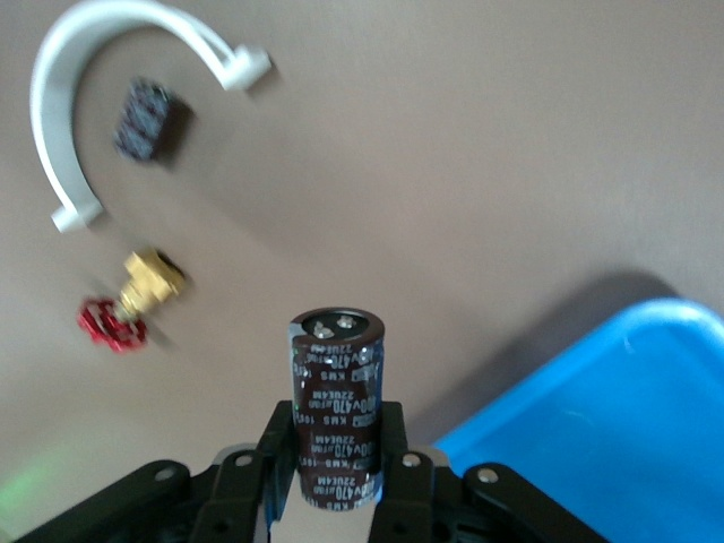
farther from lens, the point at [559, 249] or the red-handled brass valve at pixel [127, 302] ... the red-handled brass valve at pixel [127, 302]
measured depth of the dark-brown electrolytic capacitor at pixel [336, 396] ... 128 mm
measured depth of the white curved hook at pixel [69, 113] ... 312 mm
the point at [500, 260] camera depth ... 280 mm
